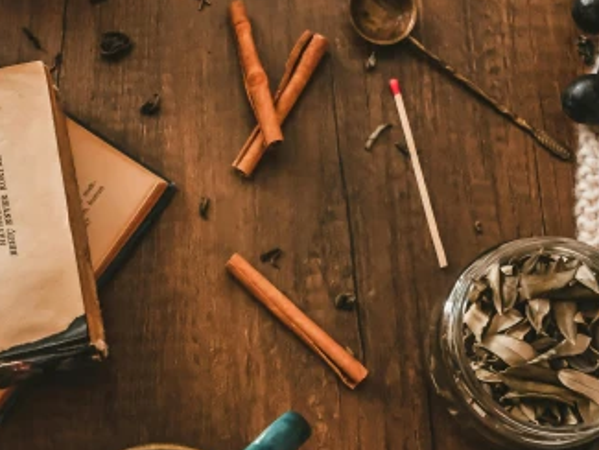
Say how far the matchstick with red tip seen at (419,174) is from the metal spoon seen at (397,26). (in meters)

0.07m

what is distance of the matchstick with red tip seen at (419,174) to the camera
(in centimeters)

49cm, roughly.

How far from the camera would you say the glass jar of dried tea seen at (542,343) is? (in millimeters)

Maybe 441mm.

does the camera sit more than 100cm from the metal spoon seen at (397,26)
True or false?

False.

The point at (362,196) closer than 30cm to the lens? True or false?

False.

